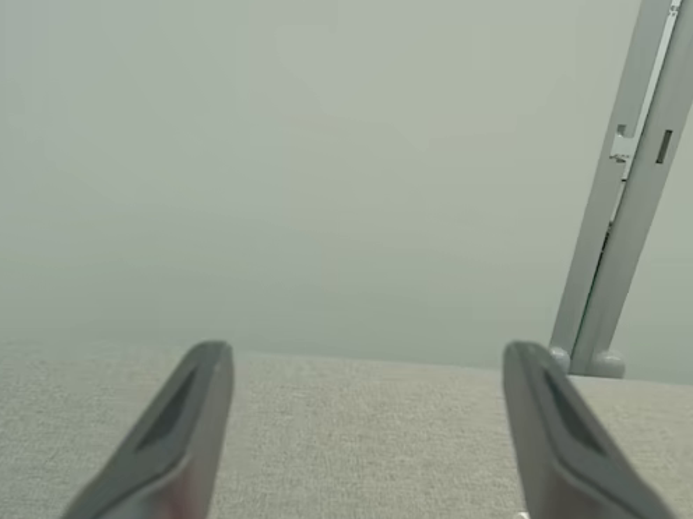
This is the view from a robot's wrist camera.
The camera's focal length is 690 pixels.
### How far does the camera sit from the surface at <404, 59>? Answer in a sentence.
I'd estimate 68.4cm.

### How far does the camera sit from the surface at <199, 267>? Answer in a sentence.
I'd estimate 75.8cm.

### How far does the camera sit from the surface at <449, 116>? Answer in a sentence.
I'd estimate 70.5cm.

